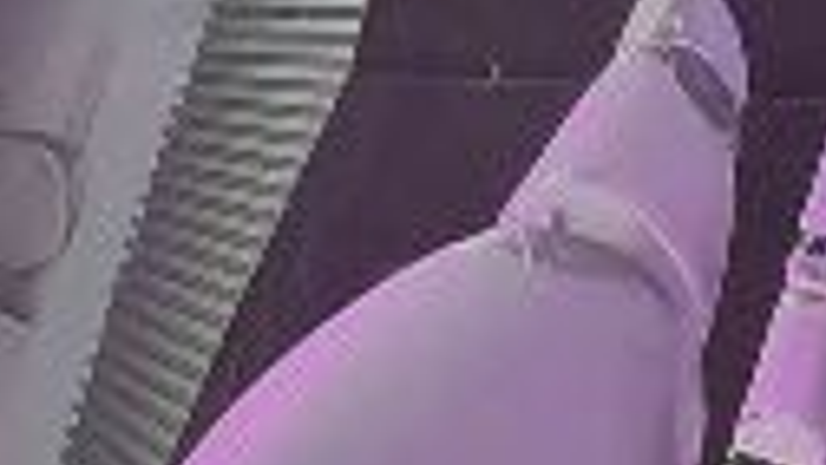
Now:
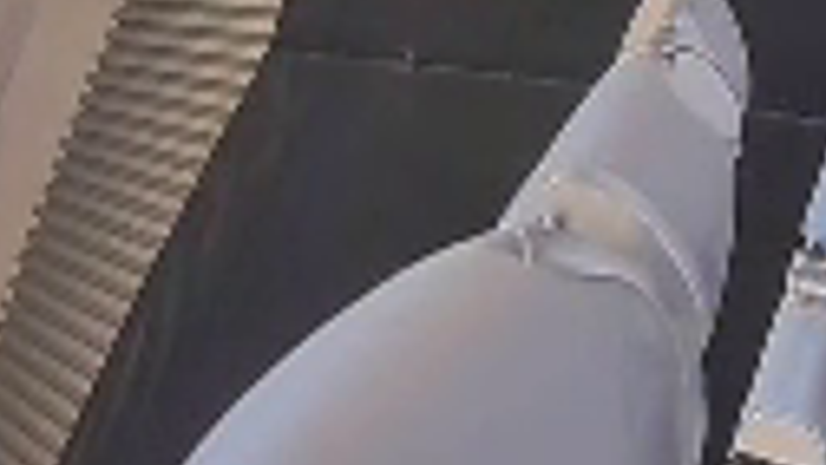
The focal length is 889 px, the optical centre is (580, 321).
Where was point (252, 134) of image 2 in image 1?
[338, 158]
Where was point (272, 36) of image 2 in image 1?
[353, 59]
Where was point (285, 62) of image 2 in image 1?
[368, 84]
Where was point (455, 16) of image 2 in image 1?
[538, 27]
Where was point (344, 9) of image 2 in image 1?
[426, 27]
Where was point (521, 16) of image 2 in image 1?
[605, 23]
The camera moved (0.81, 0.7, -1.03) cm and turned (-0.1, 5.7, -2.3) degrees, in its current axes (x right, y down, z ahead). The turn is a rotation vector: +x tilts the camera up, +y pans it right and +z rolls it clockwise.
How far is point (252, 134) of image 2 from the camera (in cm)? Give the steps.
In image 1: (338, 158)
Lens distortion: too large to triangulate
Depth by eye ~ 112.8 cm
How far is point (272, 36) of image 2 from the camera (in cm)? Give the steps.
In image 1: (353, 59)
Lens distortion: too large to triangulate
Depth by eye ~ 118.1 cm
